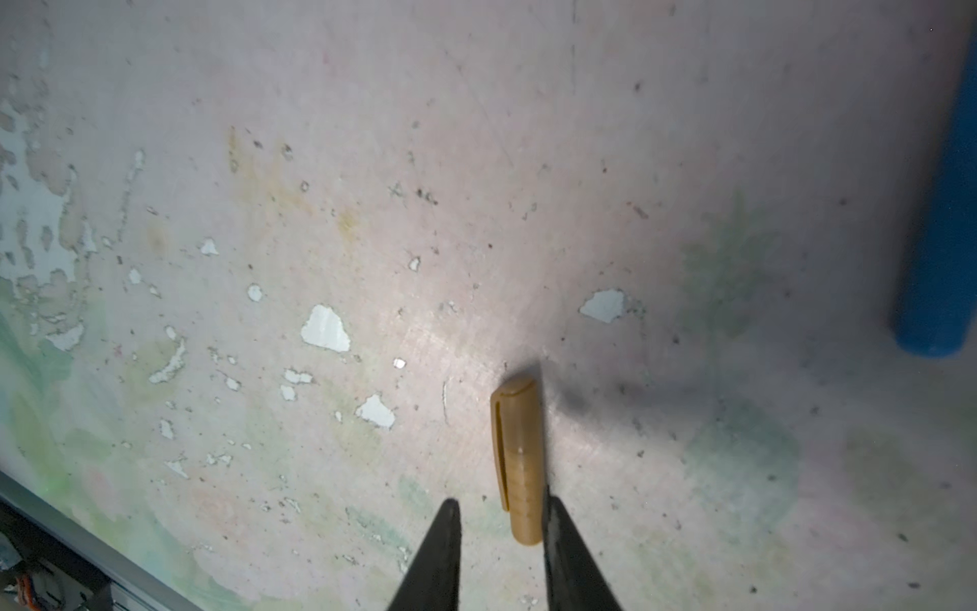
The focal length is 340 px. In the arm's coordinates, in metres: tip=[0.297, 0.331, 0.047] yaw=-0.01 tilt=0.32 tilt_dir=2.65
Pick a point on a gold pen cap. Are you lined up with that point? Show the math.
Gold pen cap: at (518, 449)
Where the gripper would land: (510, 467)
Error right in the picture: about 0.003 m
Error up in the picture: about 0.007 m
Picture right, in the arm's axes = (cos(yaw), sin(yaw)) = (cos(-0.01), sin(-0.01)) = (1.000, -0.010)
Picture up, in the arm's axes = (-sin(yaw), cos(yaw)) = (0.010, 1.000)
Move = error right * picture right + error up * picture up = 0.003 * (1.000, -0.010) + 0.007 * (0.010, 1.000) = (0.003, 0.007) m
New position = tip + move = (0.297, 0.331) + (0.003, 0.007) = (0.300, 0.338) m
Distance to move = sqrt(0.003^2 + 0.007^2) = 0.008 m
Lined up (within 0.02 m)? 0.008 < 0.02, so yes
